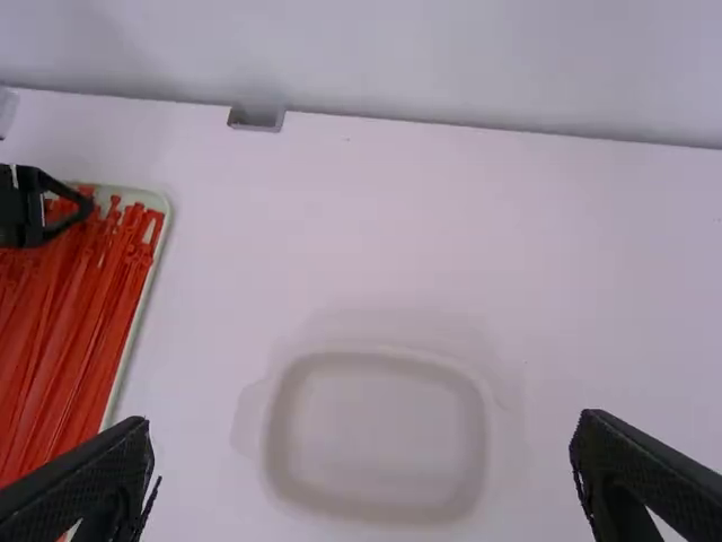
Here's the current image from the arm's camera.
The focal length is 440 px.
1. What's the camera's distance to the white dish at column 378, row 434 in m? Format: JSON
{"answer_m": 0.397}
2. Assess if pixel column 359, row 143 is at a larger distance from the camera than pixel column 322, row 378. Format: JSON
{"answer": true}
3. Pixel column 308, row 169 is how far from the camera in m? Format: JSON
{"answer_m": 0.494}
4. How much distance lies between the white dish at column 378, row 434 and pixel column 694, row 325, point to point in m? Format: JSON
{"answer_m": 0.325}
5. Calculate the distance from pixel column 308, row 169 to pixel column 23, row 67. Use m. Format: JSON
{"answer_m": 0.381}
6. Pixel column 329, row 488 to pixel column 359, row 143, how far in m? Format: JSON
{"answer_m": 0.357}
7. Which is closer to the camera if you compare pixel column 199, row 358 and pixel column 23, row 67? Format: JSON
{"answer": "pixel column 199, row 358"}
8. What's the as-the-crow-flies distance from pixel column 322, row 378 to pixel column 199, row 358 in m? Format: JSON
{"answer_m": 0.121}
